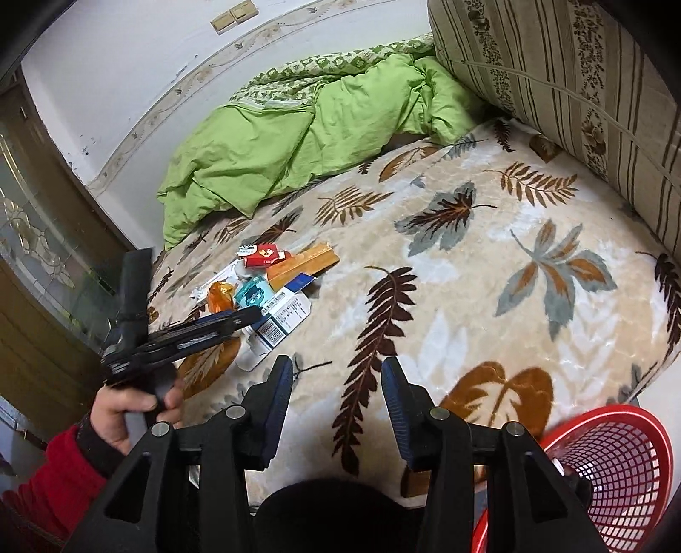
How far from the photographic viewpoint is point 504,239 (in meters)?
0.266

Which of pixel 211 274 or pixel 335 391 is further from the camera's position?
pixel 211 274

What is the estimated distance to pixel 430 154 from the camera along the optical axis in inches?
19.14

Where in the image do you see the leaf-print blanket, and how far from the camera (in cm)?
[468,272], 26.2 cm

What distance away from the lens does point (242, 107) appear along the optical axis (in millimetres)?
602

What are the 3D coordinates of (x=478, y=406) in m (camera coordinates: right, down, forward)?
(0.118, 0.093, 0.178)

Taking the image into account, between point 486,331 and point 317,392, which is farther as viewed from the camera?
point 317,392

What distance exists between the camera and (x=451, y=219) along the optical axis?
332 mm

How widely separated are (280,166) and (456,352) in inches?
24.17

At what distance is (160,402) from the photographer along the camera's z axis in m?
0.187

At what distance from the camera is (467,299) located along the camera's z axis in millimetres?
242

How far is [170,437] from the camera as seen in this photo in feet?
0.200

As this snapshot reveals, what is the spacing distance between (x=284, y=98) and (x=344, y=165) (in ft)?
0.898

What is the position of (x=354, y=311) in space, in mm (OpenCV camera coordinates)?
(22, 21, 303)

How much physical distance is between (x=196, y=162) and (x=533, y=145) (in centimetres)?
85.7

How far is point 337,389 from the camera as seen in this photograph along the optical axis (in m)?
0.245

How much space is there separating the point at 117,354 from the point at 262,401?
0.533ft

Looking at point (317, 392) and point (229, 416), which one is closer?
point (229, 416)
